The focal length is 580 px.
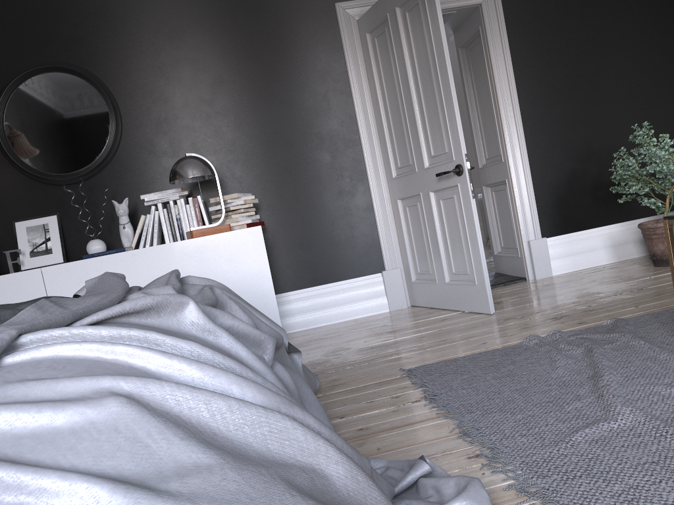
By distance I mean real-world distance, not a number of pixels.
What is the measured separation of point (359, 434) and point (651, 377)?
3.66 ft

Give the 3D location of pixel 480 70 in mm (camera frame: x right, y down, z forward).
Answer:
(1287, -1739, 5222)

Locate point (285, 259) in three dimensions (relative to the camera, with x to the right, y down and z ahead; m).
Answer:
(-0.41, -0.04, 4.72)

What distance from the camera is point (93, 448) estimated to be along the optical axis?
83cm

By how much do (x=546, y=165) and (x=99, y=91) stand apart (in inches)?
145

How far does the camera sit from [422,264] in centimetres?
461

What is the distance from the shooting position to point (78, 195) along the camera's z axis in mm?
4486

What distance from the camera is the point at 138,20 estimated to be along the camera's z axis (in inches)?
177

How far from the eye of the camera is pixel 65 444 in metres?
0.83

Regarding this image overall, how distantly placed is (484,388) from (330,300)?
2446mm

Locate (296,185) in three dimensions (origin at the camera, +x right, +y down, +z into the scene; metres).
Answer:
(-0.33, -0.63, 4.71)

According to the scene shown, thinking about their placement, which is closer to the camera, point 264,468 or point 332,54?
point 264,468

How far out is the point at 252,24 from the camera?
15.1 feet

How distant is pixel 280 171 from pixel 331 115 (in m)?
0.62

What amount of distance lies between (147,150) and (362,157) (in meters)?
1.70

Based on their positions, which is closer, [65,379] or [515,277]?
[65,379]

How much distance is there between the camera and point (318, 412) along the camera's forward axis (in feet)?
6.88

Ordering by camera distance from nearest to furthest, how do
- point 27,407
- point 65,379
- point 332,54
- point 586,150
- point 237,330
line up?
point 27,407 → point 65,379 → point 237,330 → point 332,54 → point 586,150

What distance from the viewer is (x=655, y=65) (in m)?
5.10

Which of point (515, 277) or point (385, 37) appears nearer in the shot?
point (385, 37)

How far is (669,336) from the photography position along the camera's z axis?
2.64 m

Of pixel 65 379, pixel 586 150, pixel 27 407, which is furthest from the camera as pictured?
pixel 586 150

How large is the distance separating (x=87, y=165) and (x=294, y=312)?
77.0 inches
